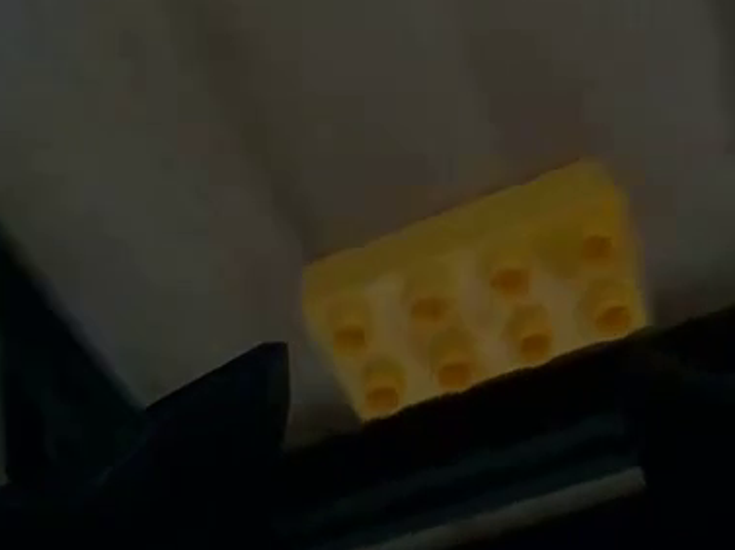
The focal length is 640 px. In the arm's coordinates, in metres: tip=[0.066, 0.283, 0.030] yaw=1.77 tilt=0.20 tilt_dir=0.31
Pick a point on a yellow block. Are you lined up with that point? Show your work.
Yellow block: pixel (449, 305)
Where the gripper would land: (454, 301)
Error right in the image ≈ 0.000 m
Error up in the image ≈ -0.001 m
Image right, in the arm's axes = (cos(yaw), sin(yaw)) = (cos(1.77), sin(1.77)) = (-0.198, 0.980)
Image up, in the arm's axes = (-sin(yaw), cos(yaw)) = (-0.980, -0.198)
Move = error right · image right + error up · image up = 0.000 · (-0.198, 0.980) + (-0.001) · (-0.980, -0.198) = (0.001, 0.000) m
Goal = tip + move = (0.066, 0.283) + (0.001, 0.000) = (0.067, 0.283) m
Length of the move = √(0.001² + 0.000²) = 0.001 m
Lined up (within 0.02 m)? 0.001 < 0.02, so yes
